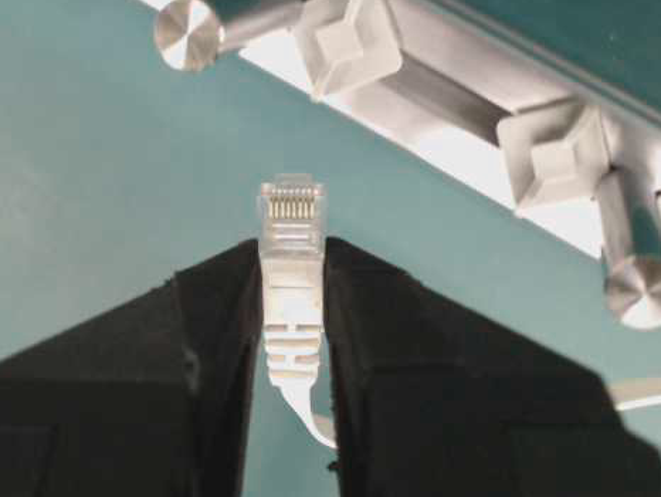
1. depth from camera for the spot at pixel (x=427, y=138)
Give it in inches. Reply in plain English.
The spot at pixel (x=427, y=138) appears at a camera distance of 7.8 inches.
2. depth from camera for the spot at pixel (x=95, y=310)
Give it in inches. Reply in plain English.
The spot at pixel (x=95, y=310) appears at a camera distance of 10.4 inches.
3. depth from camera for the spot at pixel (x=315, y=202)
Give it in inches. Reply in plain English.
The spot at pixel (x=315, y=202) appears at a camera distance of 6.1 inches.
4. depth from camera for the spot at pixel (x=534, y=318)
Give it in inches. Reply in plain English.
The spot at pixel (x=534, y=318) appears at a camera distance of 9.2 inches.
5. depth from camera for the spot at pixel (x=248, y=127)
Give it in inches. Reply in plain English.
The spot at pixel (x=248, y=127) appears at a camera distance of 9.3 inches.
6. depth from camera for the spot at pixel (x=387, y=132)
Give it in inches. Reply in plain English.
The spot at pixel (x=387, y=132) appears at a camera distance of 7.8 inches.
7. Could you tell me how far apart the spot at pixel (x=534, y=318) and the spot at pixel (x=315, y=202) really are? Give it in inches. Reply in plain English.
The Euclidean distance from the spot at pixel (x=534, y=318) to the spot at pixel (x=315, y=202) measures 3.9 inches.
